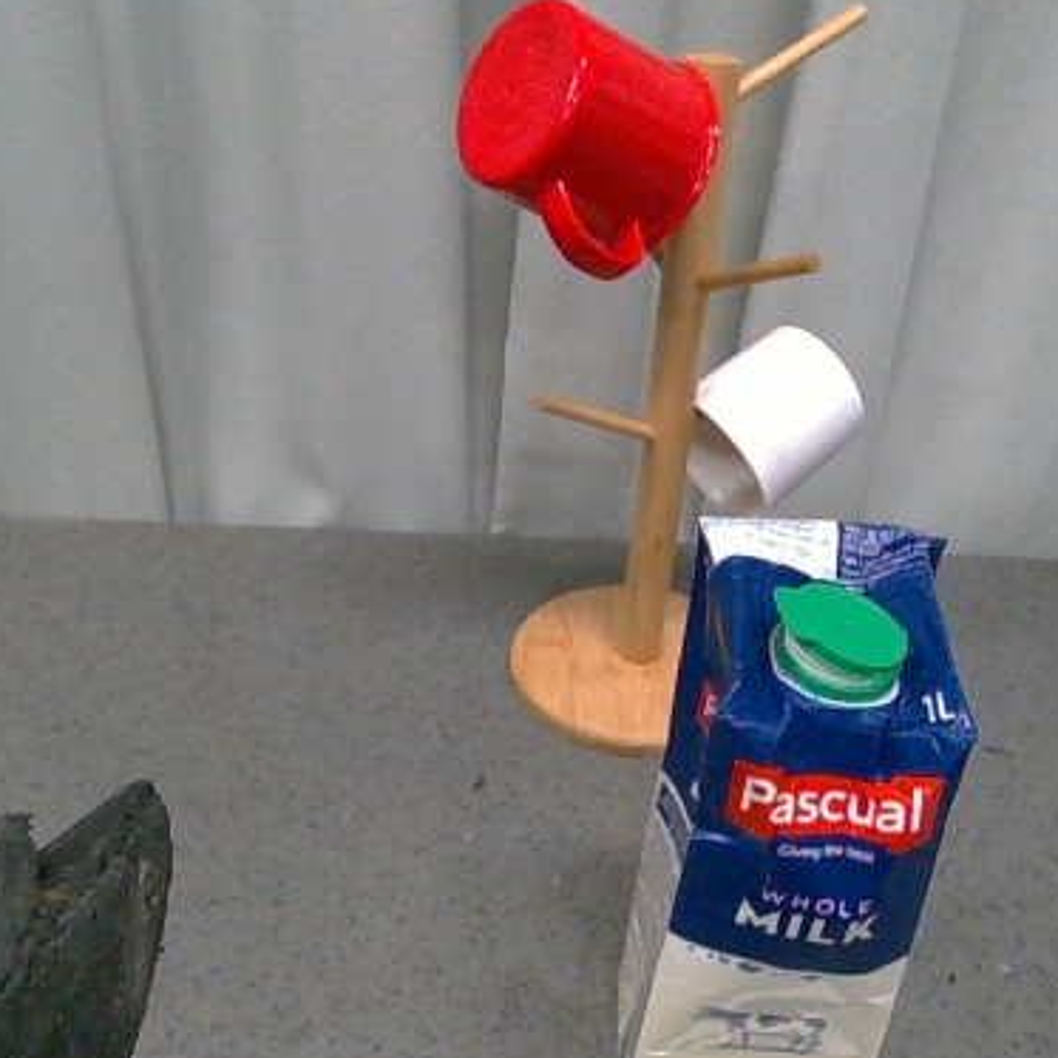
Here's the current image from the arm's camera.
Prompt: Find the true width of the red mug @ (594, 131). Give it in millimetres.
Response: 95 millimetres

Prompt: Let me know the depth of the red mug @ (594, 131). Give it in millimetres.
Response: 380 millimetres

